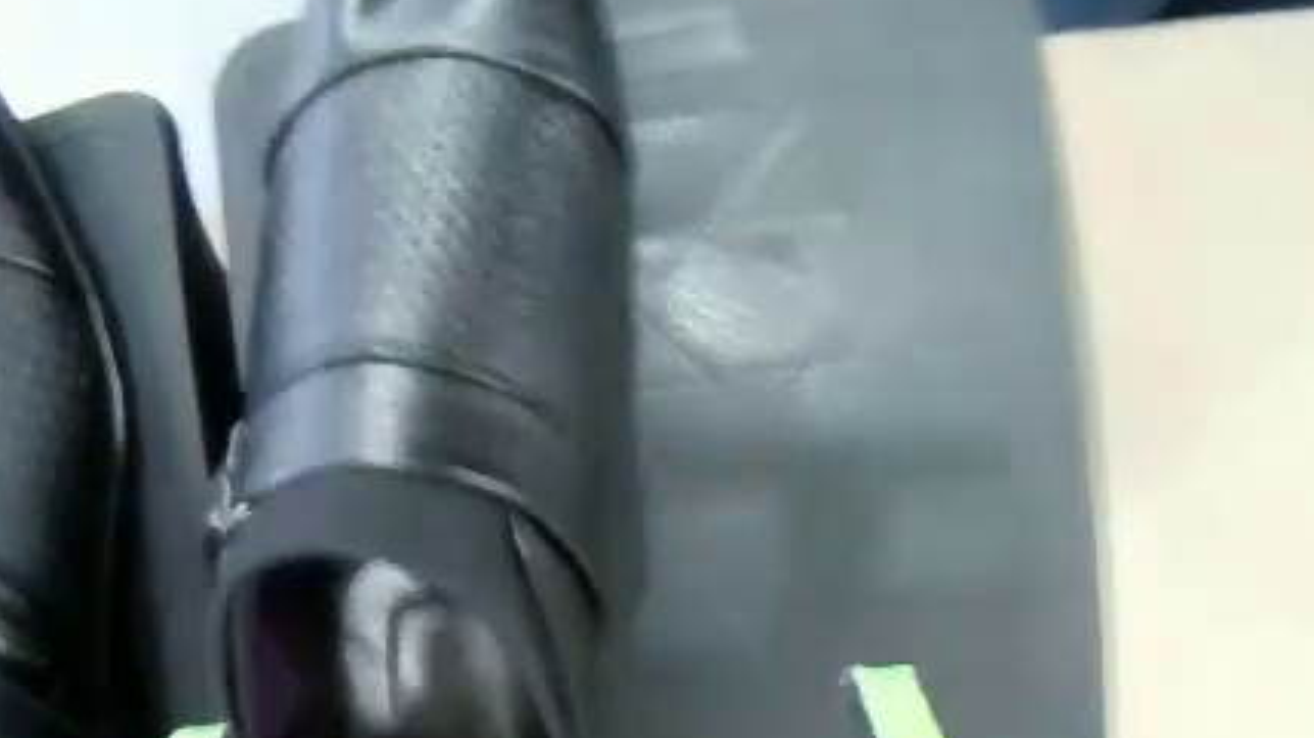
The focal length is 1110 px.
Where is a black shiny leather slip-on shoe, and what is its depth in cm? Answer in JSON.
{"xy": [415, 522], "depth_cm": 17.3}
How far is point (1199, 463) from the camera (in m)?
0.309
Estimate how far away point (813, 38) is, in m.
0.246
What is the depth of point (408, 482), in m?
0.177
